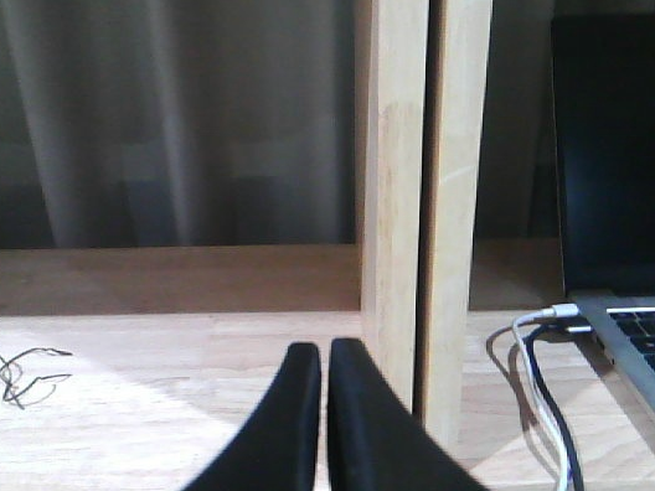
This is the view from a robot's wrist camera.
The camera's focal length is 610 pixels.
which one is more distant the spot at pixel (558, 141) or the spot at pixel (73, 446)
the spot at pixel (558, 141)
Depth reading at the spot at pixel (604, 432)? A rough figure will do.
0.35m
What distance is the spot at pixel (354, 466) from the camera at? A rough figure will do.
0.07m
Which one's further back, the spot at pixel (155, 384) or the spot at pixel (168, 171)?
the spot at pixel (168, 171)
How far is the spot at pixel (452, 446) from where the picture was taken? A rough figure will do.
0.31m
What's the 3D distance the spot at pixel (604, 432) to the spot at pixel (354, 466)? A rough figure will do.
0.33m
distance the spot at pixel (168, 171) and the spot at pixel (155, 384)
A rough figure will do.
0.30m
